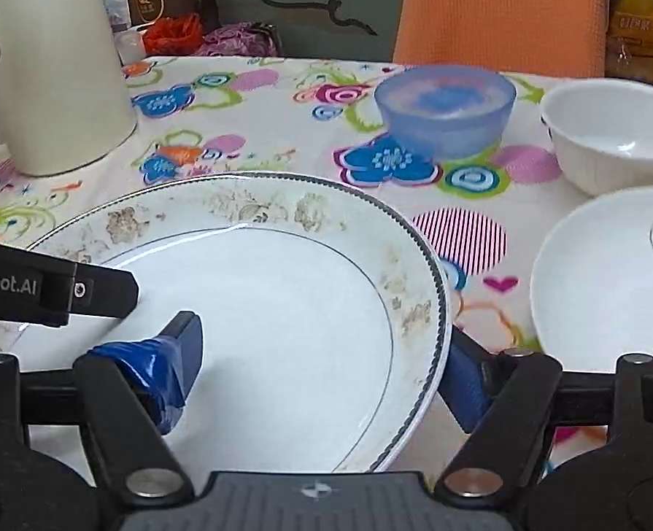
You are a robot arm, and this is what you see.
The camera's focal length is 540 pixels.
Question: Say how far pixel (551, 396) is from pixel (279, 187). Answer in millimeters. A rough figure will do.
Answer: 122 mm.

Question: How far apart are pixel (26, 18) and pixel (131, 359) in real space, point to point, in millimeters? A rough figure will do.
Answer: 364 mm.

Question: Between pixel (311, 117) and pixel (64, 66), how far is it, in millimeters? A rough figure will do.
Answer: 211 mm.

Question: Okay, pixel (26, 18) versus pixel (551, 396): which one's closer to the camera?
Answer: Pixel (551, 396).

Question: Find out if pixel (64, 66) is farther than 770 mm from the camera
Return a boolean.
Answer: False

